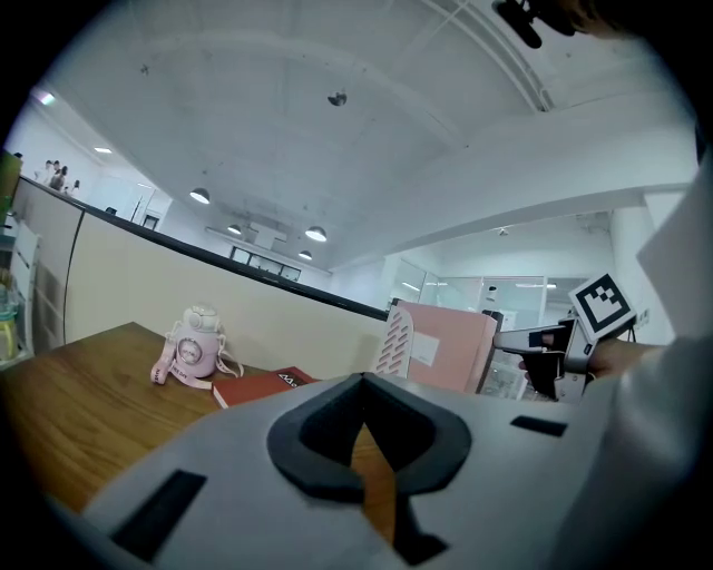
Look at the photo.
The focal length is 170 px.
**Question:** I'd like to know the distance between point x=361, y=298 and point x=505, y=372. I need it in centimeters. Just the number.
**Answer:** 337.7

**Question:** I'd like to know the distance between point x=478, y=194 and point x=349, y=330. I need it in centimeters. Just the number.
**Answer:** 194.6

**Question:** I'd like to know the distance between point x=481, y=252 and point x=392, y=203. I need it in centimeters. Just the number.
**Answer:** 214.6

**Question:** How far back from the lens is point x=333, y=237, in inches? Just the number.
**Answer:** 242.4

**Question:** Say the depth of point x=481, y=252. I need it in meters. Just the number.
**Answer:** 3.038

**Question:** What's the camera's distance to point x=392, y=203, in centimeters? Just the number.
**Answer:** 330.6

